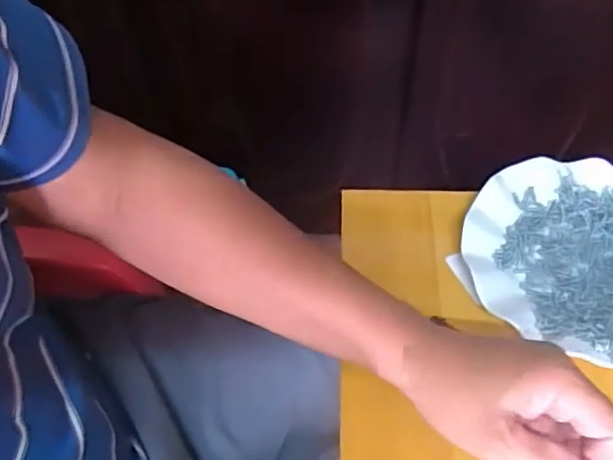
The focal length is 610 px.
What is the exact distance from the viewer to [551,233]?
0.487 metres

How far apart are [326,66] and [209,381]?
20.45 inches

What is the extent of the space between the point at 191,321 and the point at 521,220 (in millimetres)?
288

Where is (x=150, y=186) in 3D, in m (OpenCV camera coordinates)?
(-0.092, -0.024, 0.376)

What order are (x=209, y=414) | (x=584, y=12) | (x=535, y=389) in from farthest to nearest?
(x=584, y=12) → (x=209, y=414) → (x=535, y=389)

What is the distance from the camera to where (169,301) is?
54.1 centimetres

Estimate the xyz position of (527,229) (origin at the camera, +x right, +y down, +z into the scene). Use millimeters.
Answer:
(178, 1, 490)

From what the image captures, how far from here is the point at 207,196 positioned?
15.13 inches

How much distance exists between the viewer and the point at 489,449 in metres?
0.306

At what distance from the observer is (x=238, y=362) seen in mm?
506

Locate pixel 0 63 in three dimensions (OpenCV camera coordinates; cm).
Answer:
(-14.1, -7.4, 30.3)

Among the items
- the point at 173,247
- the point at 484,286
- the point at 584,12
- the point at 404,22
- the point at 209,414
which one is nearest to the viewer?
the point at 173,247

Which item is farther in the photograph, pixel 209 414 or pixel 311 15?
pixel 311 15

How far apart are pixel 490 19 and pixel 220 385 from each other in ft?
1.850

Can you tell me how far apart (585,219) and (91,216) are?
0.370 m

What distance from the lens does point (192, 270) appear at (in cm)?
38.4

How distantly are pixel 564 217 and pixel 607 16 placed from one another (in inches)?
14.15

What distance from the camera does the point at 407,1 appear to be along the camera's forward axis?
0.800 metres

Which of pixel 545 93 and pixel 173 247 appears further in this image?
pixel 545 93

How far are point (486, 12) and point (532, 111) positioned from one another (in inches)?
5.79

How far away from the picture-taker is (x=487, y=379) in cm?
31.7

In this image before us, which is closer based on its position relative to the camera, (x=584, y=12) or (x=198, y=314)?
(x=198, y=314)

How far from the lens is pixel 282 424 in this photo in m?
0.509
